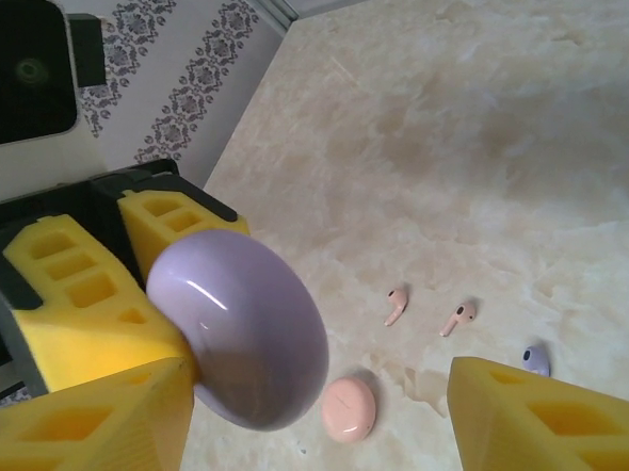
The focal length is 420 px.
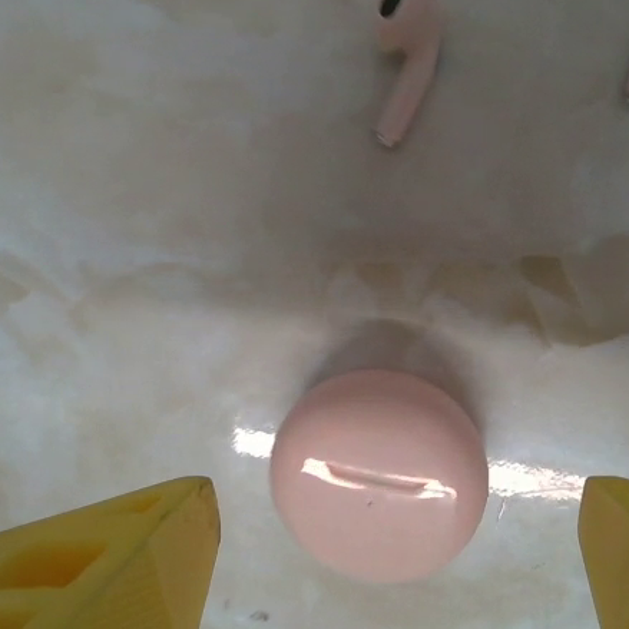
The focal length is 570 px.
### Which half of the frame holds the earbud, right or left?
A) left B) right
B)

